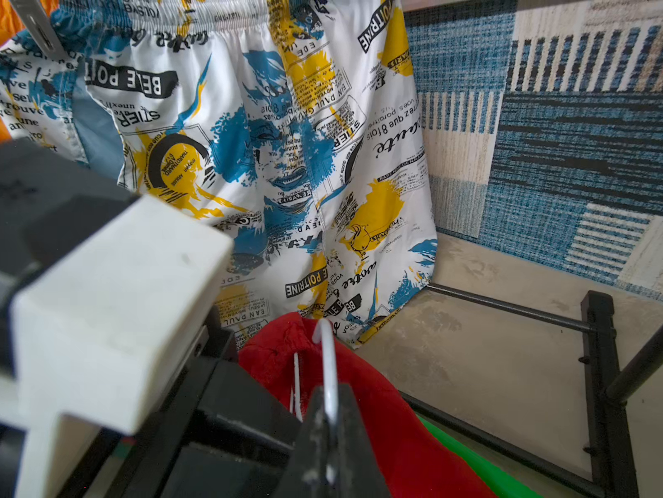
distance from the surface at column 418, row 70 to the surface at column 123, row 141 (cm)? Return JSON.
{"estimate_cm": 45.9}
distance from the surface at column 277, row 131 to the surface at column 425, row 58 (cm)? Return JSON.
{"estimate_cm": 30.9}
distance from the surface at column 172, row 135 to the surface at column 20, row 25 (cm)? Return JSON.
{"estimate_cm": 12.0}
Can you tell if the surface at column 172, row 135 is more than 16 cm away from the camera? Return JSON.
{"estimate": true}
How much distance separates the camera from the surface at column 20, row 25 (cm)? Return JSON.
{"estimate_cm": 21.6}
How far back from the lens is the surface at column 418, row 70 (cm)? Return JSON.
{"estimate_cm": 48.4}
